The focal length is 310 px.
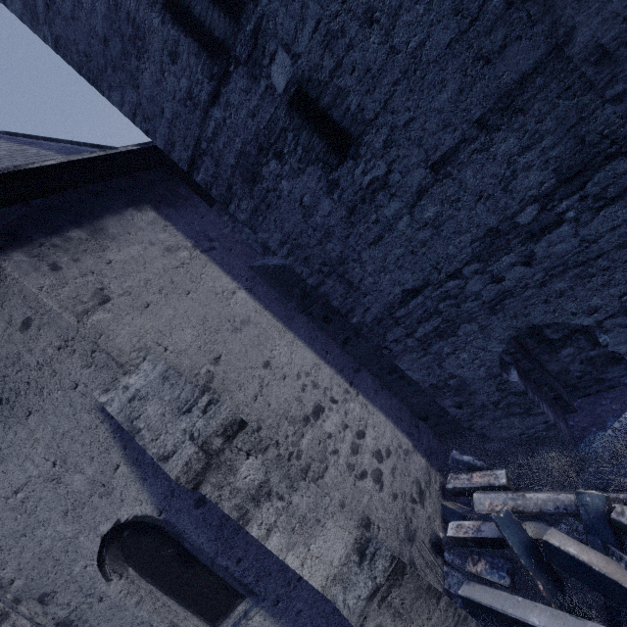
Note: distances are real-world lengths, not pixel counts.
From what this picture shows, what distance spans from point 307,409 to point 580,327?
390 cm

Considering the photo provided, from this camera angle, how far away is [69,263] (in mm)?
3611

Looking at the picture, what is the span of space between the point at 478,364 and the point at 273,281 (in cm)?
332

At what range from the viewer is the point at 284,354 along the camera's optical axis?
4.74 meters

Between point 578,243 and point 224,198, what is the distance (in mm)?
4184

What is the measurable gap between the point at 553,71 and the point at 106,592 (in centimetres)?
685

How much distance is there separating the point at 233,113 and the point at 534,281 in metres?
3.95

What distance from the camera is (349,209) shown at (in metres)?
3.81

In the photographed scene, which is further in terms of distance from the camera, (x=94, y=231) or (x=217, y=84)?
(x=94, y=231)

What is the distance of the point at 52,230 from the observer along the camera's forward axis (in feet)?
12.1

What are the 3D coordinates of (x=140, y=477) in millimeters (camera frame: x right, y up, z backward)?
(-1939, -1840, -3516)

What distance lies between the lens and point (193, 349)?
12.9ft

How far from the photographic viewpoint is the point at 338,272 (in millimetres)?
4348

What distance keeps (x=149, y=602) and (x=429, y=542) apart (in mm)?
3705

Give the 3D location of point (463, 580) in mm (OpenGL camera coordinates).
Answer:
(1956, -3473, -4078)

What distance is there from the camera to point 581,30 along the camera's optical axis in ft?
12.9

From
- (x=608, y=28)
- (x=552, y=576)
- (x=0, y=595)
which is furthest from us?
(x=608, y=28)

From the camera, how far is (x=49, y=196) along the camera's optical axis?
3891mm

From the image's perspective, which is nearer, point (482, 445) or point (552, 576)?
point (552, 576)

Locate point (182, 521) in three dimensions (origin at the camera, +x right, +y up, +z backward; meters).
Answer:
(-1.50, -2.39, -3.60)

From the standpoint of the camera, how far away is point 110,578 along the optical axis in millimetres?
3676

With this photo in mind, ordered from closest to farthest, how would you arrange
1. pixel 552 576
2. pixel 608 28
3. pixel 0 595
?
pixel 552 576
pixel 0 595
pixel 608 28

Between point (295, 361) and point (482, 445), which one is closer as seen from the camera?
point (295, 361)
